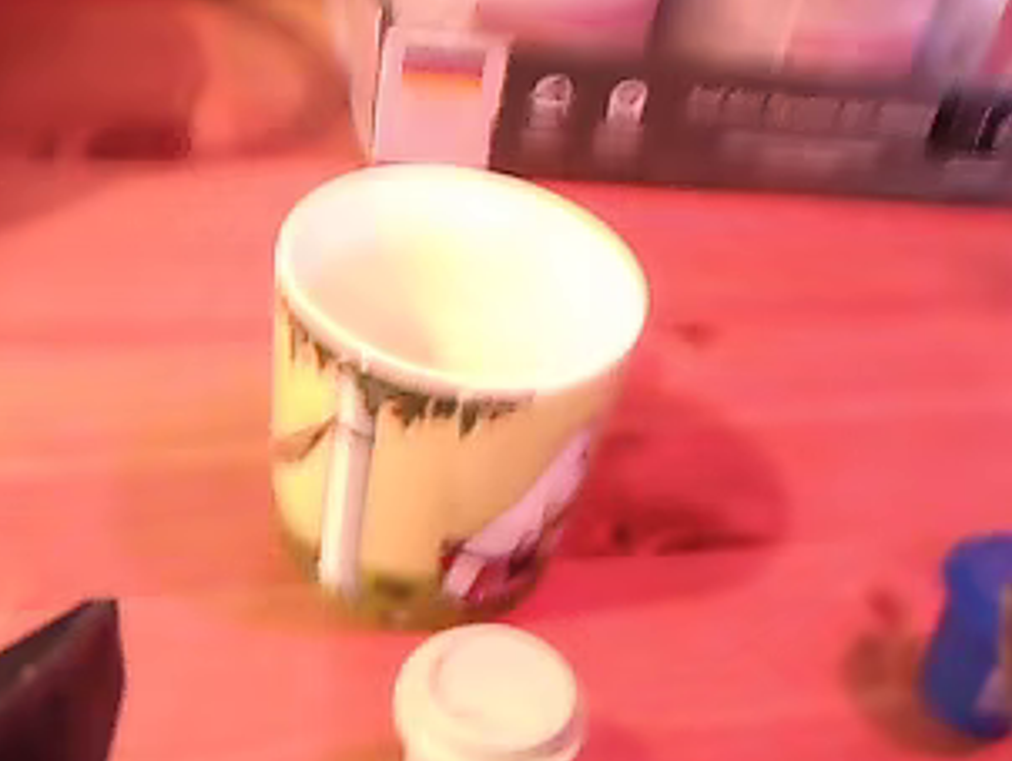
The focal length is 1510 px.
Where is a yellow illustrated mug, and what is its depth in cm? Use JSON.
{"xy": [457, 306], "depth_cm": 37.7}
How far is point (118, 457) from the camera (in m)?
0.379
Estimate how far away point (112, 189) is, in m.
0.474
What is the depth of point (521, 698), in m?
0.287
